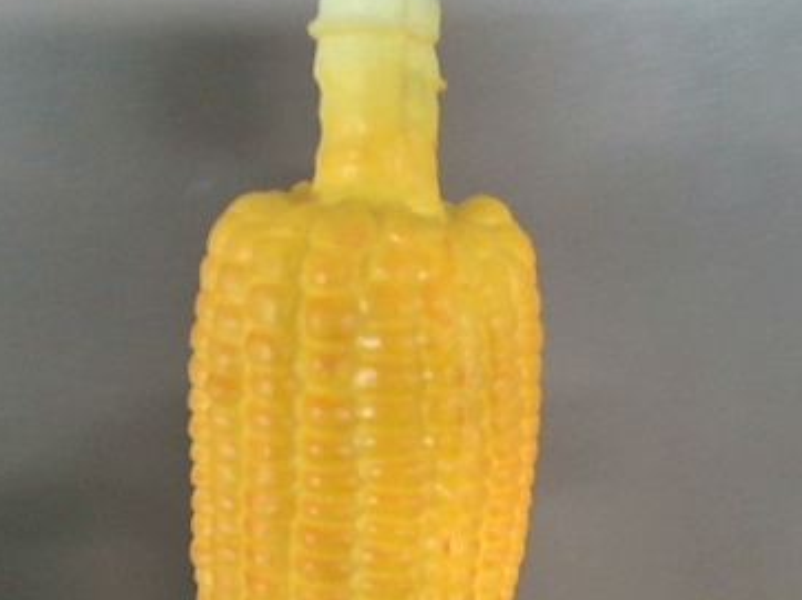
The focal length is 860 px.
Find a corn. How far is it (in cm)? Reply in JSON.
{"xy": [364, 342], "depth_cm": 10.1}
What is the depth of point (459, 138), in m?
0.208
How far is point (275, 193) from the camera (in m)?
0.113
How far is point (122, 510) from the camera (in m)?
0.254
